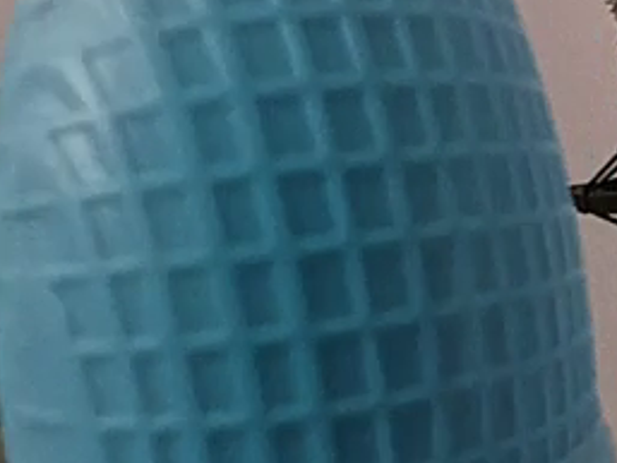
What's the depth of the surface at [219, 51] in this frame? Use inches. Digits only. 1.8
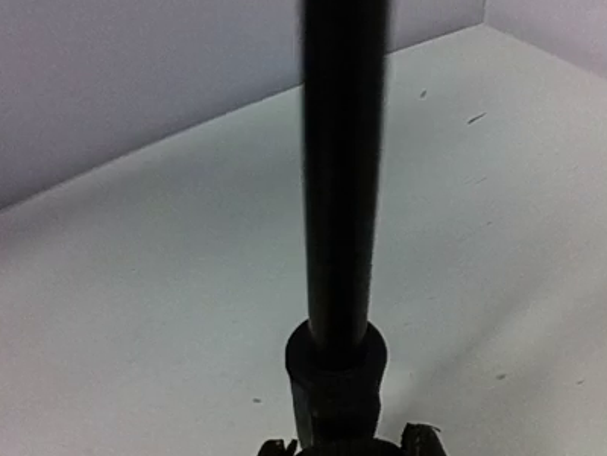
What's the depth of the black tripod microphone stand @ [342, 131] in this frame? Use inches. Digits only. 2.3
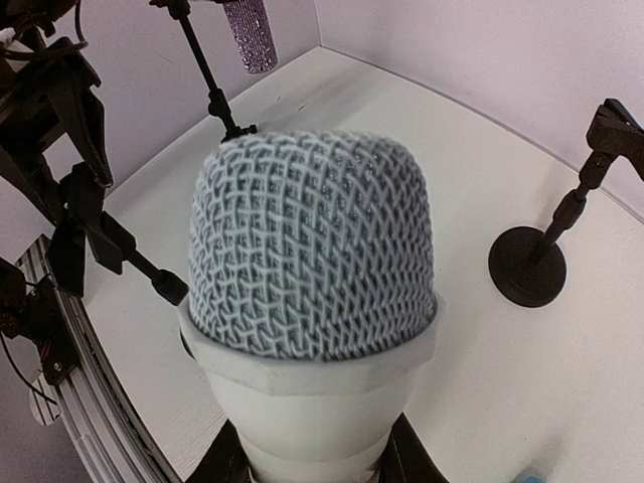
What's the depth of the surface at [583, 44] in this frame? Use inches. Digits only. 12.7
